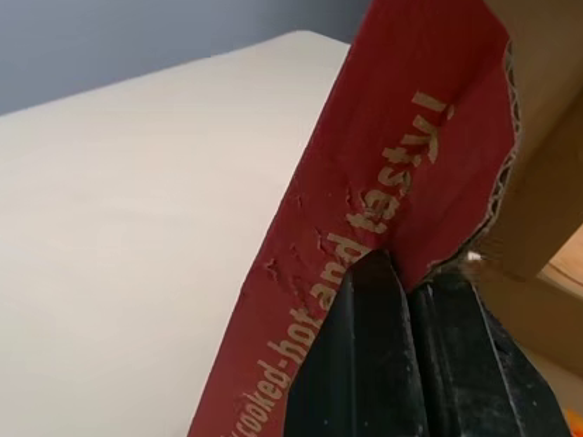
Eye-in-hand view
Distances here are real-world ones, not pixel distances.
Prompt: Quick check: how far is the spot at pixel <434, 218> from the spot at pixel <388, 48>?
Response: About 26 mm

Prompt: the depth at the spot at pixel <538, 418>?
Response: About 58 mm

Prompt: Which one is more distant from the lens: the spot at pixel <559, 375> or the spot at pixel <434, 218>?
Response: The spot at pixel <559, 375>

Prompt: Which lies at a shorter distance from the camera: the spot at pixel <576, 280> or the spot at pixel <342, 228>?
Response: The spot at pixel <342, 228>

Prompt: If I'm looking through this camera, how far away is the spot at pixel <426, 134>?
Response: About 85 mm

